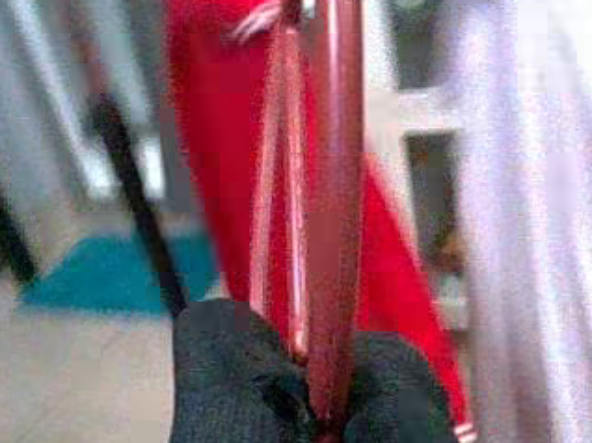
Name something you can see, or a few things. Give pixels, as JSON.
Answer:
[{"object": "red hanger", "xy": [324, 133]}]

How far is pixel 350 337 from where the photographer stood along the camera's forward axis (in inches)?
2.97

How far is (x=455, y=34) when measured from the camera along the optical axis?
1.579 feet

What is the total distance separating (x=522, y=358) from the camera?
0.532m

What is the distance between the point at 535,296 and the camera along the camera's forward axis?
1.650 ft

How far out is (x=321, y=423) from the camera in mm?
73
